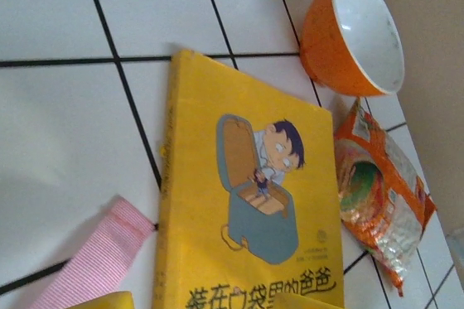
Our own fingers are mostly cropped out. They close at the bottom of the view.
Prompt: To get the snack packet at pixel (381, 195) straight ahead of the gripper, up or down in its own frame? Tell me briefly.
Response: It's down in the gripper's frame.

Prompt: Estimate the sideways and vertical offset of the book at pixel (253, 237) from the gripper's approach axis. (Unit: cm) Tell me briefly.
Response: Move the gripper 3.3 centimeters right and 4.7 centimeters down.

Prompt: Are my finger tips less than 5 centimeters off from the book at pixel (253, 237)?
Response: no

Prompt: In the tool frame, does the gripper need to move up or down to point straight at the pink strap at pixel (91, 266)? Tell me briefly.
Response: You'd move down.

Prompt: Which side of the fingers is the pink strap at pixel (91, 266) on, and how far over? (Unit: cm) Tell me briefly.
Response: 5.4 centimeters left, approximately.

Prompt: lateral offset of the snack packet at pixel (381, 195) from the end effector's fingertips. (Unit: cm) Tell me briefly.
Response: About 15.8 centimeters right.

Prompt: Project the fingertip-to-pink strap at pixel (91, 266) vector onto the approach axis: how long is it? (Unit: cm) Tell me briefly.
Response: About 5.8 centimeters.

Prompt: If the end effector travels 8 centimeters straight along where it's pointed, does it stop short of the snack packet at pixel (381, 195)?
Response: yes

